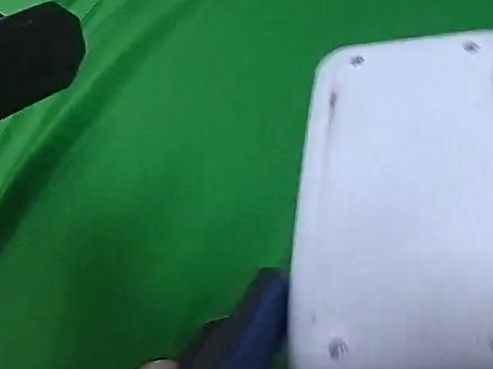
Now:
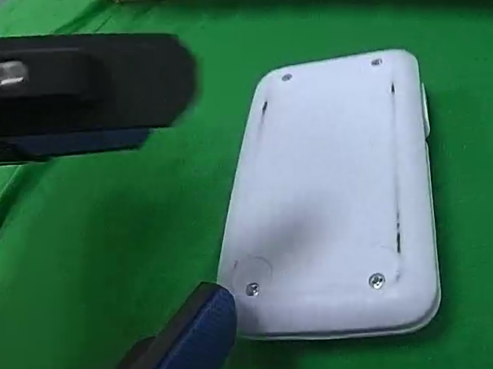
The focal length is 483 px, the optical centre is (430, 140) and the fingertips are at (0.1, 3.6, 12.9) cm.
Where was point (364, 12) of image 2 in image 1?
out of view
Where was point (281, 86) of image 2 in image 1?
[352, 72]
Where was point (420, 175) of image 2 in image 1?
out of view
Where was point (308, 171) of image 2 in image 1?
[398, 188]
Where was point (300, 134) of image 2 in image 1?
[384, 138]
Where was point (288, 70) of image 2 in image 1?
[358, 50]
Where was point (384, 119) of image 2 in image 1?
[490, 124]
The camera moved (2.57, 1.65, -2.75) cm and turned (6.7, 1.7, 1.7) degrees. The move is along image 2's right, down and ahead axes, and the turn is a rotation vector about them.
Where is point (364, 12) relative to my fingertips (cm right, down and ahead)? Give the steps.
Same point in image 1: out of view, so can't triangulate
Estimated depth ≈ 22.7 cm
Right of the camera ≈ -3.2 cm
Down from the camera ≈ -6.3 cm
Offset = (right, down, depth) - fingertips = (-3.2, -6.3, 22.7) - (0.1, 3.6, 12.9) = (-3.3, -9.9, 9.8) cm
Between the fingers? no
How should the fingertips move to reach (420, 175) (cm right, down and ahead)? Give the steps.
Same point in image 1: out of view, so can't triangulate
Estimated depth ≈ 13.4 cm
Right of the camera = (x - centre x) · depth / focal length = (420 - 430) · 13.4 / 483 = -0.3 cm
Down from the camera = (y - centre y) · depth / focal length = (175 - 140) · 13.4 / 483 = 1.0 cm
Offset = (right, down, depth) - fingertips = (-0.3, 1.0, 13.4) - (0.1, 3.6, 12.9) = (-0.4, -2.6, 0.5) cm
Between the fingers? no
